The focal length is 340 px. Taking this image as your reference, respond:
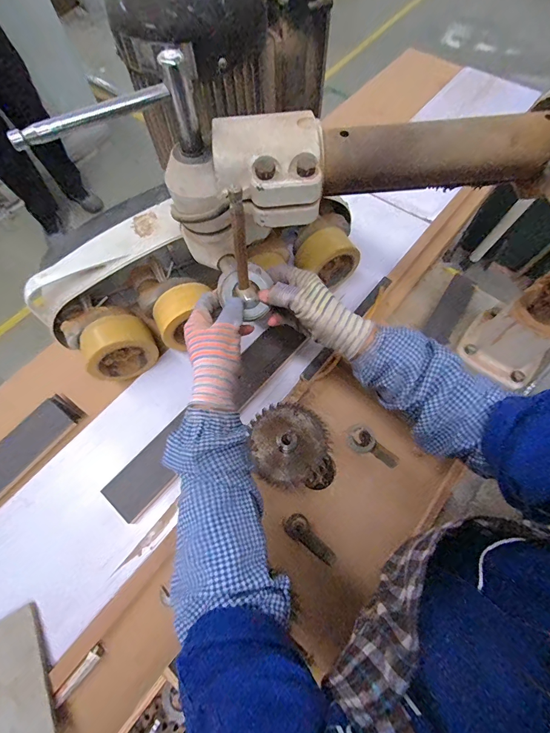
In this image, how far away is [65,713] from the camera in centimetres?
44.2

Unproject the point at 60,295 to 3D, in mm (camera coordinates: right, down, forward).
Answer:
(-360, -119, 575)

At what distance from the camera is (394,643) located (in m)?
0.244

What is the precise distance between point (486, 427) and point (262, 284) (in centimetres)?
29.2

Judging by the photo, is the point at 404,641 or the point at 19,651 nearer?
the point at 404,641

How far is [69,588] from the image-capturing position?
20.24 inches

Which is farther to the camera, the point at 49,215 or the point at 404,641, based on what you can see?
the point at 49,215

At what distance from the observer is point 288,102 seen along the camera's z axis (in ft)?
1.434

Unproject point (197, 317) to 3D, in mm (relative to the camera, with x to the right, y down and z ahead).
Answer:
(-86, -54, 378)

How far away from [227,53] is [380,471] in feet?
1.922

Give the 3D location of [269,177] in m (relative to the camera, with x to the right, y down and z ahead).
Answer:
(-0.005, -0.174, 0.317)

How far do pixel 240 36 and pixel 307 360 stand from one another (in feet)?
1.408

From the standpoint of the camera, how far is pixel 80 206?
1.856m

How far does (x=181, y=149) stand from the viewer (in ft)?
1.100

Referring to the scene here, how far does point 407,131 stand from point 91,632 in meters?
0.755

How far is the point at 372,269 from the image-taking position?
72.7cm

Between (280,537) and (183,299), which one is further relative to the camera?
(183,299)

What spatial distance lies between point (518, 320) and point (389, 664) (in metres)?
0.528

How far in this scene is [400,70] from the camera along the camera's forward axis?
1.046 metres

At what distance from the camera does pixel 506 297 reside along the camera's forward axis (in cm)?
161.8

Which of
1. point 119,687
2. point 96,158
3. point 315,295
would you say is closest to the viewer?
point 315,295

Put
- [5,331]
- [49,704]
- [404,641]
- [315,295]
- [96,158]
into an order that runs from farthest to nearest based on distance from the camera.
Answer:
[96,158]
[5,331]
[49,704]
[315,295]
[404,641]

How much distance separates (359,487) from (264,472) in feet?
0.521
